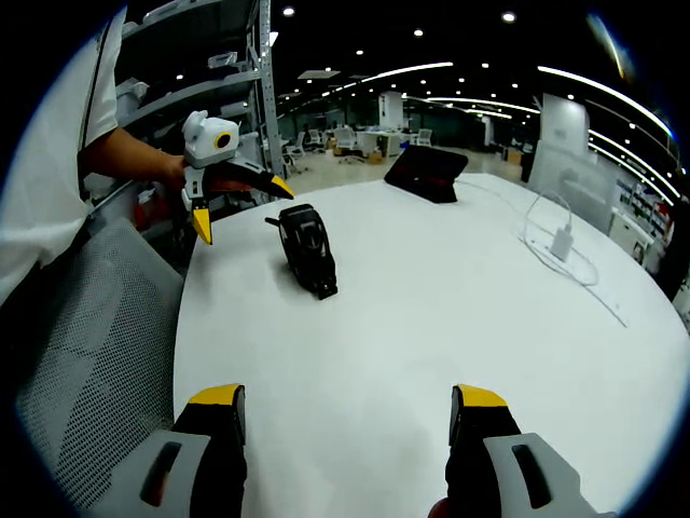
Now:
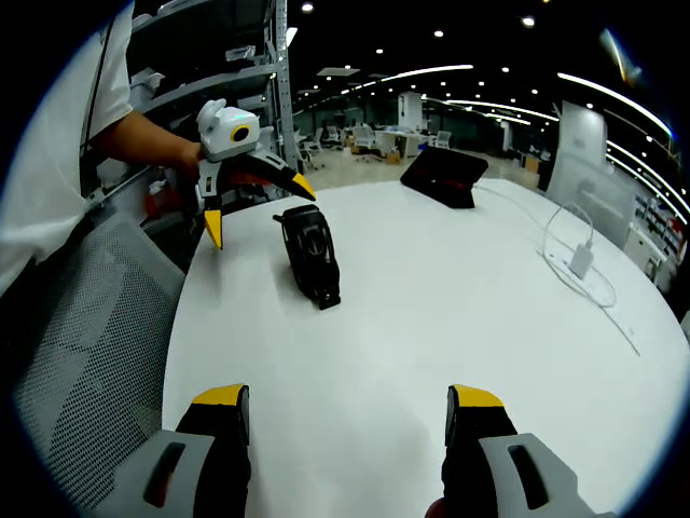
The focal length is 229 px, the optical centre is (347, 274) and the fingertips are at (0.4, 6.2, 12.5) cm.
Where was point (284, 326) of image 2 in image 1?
[285, 317]
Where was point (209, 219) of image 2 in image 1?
[199, 218]
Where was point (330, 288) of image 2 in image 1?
[327, 279]
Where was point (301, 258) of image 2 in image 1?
[299, 253]
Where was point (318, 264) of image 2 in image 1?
[315, 258]
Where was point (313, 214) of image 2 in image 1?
[308, 212]
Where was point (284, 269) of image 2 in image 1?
[281, 266]
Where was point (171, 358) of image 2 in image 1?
[177, 360]
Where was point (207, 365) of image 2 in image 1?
[215, 360]
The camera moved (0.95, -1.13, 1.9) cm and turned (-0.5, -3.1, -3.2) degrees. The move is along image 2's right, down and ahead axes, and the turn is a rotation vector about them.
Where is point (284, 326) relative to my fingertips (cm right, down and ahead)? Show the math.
Match in image 1: (285, 317)
Lens distortion: small
With the camera's turn undone = (285, 317) rotated by (0.5, 3.1, 3.2) degrees = (296, 311)
Shift in y = 311 − 326 = -15 px
Pixels from centre = 311 − 274 = 37 px
Depth = (focal length × move down − pixels from centre × move ahead) / shift = (229 × (-1.13) − 37 × 1.9) / (-15) = (-258.77 − 70.3) / (-15) = -329.07 / (-15) = 21.9 cm
Right of the camera ≈ -6.4 cm
Down from the camera ≈ 5.2 cm
Offset = (right, down, depth) − fingertips = (-6.4, 5.2, 21.9) − (0.4, 6.2, 12.5) = (-6.8, -1.0, 9.4) cm
Would the fingertips close on that exact spot? no
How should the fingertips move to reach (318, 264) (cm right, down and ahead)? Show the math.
Match in image 1: (315, 258)
Lens distortion: too large to triangulate
Depth ≈ 22.7 cm
Right of the camera = (x − centre x) × depth / focal length = (318 − 347) × 22.7 / 229 = -2.9 cm
Down from the camera = (y − centre y) × depth / focal length = (264 − 274) × 22.7 / 229 = -1.0 cm
Offset = (right, down, depth) − fingertips = (-2.9, -1.0, 22.7) − (0.4, 6.2, 12.5) = (-3.3, -7.2, 10.2) cm
Would the fingertips close on that exact spot? no
